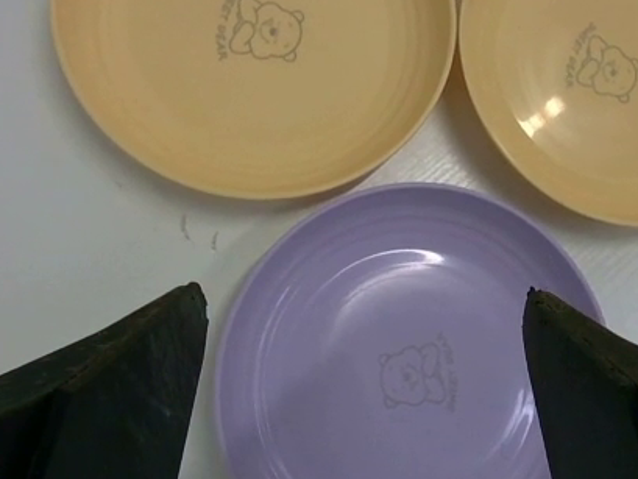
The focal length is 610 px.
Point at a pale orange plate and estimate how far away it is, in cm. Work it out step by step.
Location: (253, 10)
Edge pixels: (53, 26), (454, 26)
Apparent span = 454 - 53 = 401 px
True span ≈ 19.7 cm
Distance from the camera = focal length * true span / apparent span = 610 * 19.7 / 401 = 30.0 cm
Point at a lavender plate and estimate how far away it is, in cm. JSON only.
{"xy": [381, 439], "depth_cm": 30.9}
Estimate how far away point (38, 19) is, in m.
0.309
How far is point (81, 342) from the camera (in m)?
0.105
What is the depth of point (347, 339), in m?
0.312
